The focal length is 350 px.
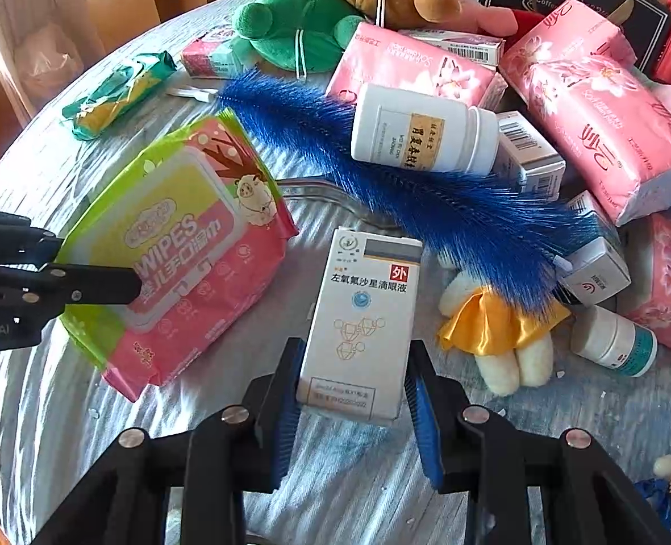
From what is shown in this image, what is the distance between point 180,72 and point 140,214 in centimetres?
30.8

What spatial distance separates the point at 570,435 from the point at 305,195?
8.51 inches

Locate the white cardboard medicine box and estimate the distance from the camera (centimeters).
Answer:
(361, 319), 10.7 centimeters

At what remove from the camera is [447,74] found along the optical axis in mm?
194

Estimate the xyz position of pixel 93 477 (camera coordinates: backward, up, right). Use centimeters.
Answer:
(-5.3, -4.5, -5.3)

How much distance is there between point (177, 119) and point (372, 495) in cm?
35.7

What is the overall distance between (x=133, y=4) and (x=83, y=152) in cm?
57.7

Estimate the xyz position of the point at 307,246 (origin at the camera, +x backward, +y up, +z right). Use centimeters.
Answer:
(-22.9, 1.7, -1.8)

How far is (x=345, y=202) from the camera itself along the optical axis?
0.775 feet

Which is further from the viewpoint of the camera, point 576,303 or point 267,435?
point 576,303

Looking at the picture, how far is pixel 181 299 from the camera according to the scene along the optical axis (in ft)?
0.576

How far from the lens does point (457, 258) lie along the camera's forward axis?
0.602 feet

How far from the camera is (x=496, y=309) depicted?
0.560ft

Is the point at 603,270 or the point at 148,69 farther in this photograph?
the point at 148,69

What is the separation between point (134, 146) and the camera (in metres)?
0.285

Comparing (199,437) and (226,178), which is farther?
(226,178)

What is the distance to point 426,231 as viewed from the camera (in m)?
0.191

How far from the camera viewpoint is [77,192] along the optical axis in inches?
10.51
